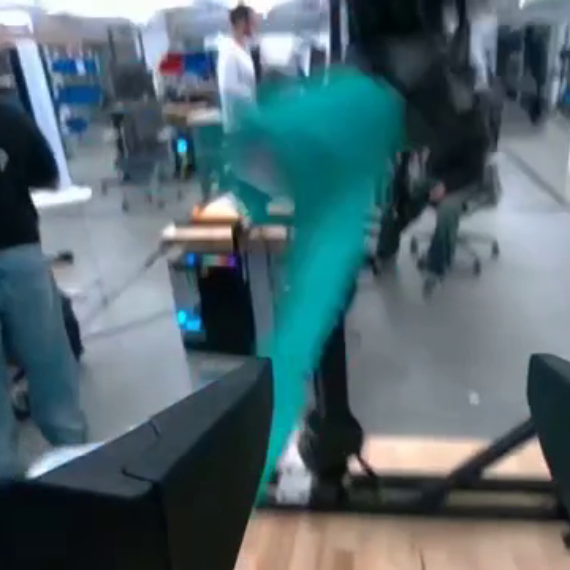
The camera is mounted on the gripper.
Question: Q: how far are the fingertips from the green fabric @ [315, 143]? A rough figure will do.
Answer: The fingertips are 0.11 m from the green fabric @ [315, 143].

